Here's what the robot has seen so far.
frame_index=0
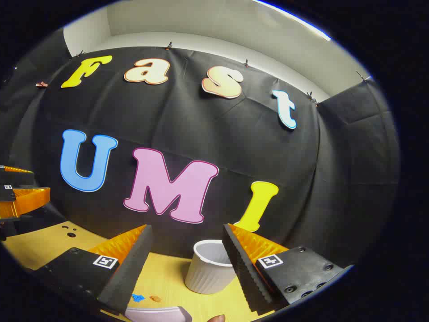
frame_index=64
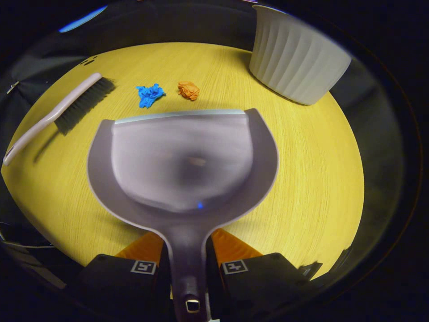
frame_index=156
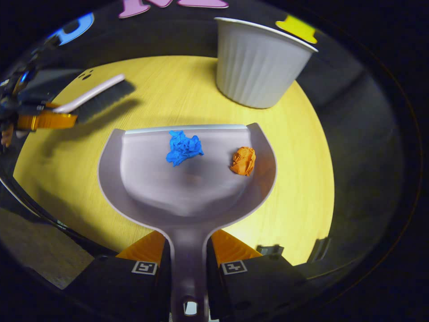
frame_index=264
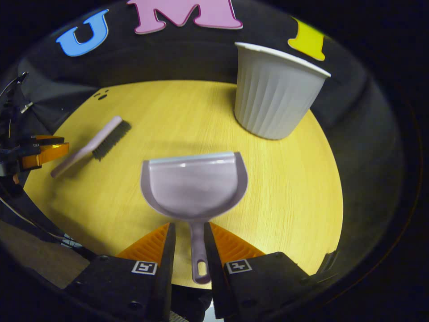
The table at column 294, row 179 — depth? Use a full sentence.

The z-distance from the camera to the table at column 294, row 179 is 27.5 cm.

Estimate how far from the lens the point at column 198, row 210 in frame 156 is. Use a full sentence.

The point at column 198, row 210 in frame 156 has a depth from the camera of 15.7 cm.

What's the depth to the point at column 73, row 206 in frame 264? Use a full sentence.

In camera coordinates, the point at column 73, row 206 in frame 264 has a depth of 18.5 cm.

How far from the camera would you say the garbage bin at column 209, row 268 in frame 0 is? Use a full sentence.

The camera is separated from the garbage bin at column 209, row 268 in frame 0 by 31.0 cm.

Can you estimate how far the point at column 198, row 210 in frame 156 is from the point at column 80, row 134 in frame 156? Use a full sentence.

The point at column 80, row 134 in frame 156 and the point at column 198, row 210 in frame 156 are 36.3 cm apart.

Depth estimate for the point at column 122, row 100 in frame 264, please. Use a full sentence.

The point at column 122, row 100 in frame 264 is at a depth of 41.5 cm.

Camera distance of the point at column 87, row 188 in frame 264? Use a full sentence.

The z-distance from the camera to the point at column 87, row 188 in frame 264 is 21.6 cm.

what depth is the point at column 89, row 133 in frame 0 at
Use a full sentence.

Looking through the camera, the point at column 89, row 133 in frame 0 is about 40.2 cm away.

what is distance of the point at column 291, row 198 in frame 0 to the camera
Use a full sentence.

From where the picture was taken, the point at column 291, row 198 in frame 0 is about 63.9 cm away.

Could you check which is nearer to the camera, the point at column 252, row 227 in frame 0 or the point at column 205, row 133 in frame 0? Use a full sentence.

Weighing the point at column 252, row 227 in frame 0 against the point at column 205, row 133 in frame 0 for camera distance, the nearer is the point at column 205, row 133 in frame 0.

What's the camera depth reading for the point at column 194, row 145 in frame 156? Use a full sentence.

The distance between the camera and the point at column 194, row 145 in frame 156 comes out to 18.2 cm.

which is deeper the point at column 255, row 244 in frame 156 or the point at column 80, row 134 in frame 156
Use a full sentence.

Checking the point at column 255, row 244 in frame 156 against the point at column 80, row 134 in frame 156, the farther from the camera turns out to be the point at column 80, row 134 in frame 156.

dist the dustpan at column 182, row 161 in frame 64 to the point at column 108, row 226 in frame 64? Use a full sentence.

Taking depth into account, the dustpan at column 182, row 161 in frame 64 and the point at column 108, row 226 in frame 64 are 13.1 cm apart.

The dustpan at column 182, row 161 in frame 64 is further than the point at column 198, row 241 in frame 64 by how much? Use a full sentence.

The offset in depth of the dustpan at column 182, row 161 in frame 64 relative to the point at column 198, row 241 in frame 64 is 6.2 cm.

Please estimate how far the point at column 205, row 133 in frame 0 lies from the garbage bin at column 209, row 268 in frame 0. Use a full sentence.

The point at column 205, row 133 in frame 0 and the garbage bin at column 209, row 268 in frame 0 are 51.8 cm apart.

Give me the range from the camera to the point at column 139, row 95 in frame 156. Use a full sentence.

The depth of the point at column 139, row 95 in frame 156 is 30.7 cm.

